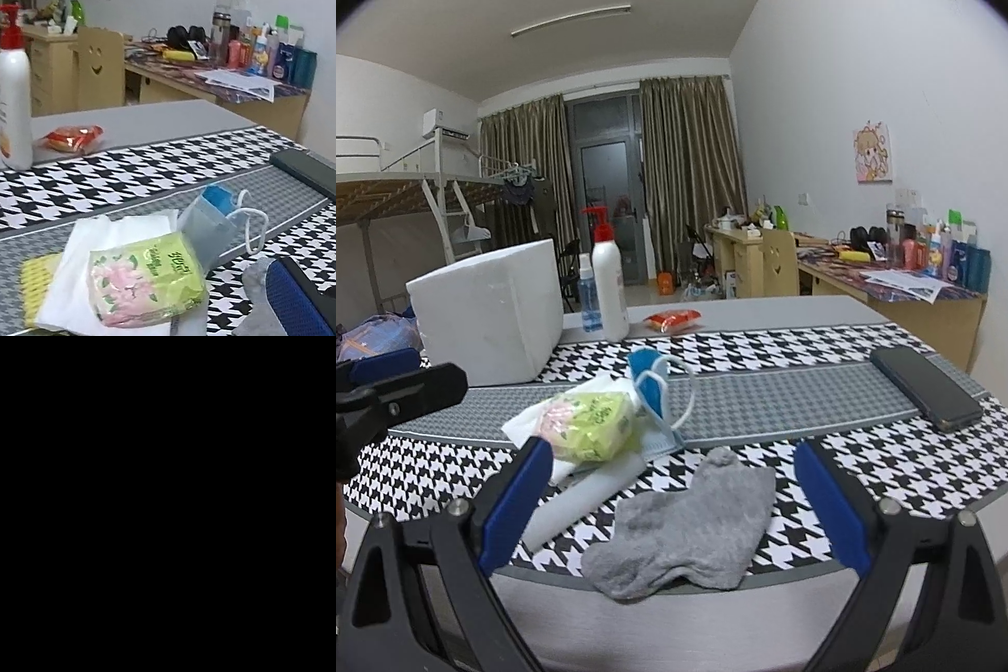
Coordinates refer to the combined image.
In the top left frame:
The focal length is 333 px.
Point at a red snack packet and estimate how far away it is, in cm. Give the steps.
Location: (72, 136)
Opposite edges: (45, 141), (97, 139)
Size in the image = √((97 − 45)² + (141 − 139)²) = 52 px
Physical size ≈ 7.2 cm
Distance from the camera = focal length × physical size ÷ size in the image = 333 × 7.2 ÷ 52 = 46.1 cm
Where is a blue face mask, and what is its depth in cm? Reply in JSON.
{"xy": [212, 220], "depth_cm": 21.7}
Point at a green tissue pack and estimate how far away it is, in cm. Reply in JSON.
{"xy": [147, 282], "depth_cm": 19.8}
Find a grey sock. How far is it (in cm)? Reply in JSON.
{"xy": [268, 333], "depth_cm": 19.9}
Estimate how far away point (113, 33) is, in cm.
110.6
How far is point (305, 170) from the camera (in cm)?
43.4
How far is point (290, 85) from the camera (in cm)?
107.0
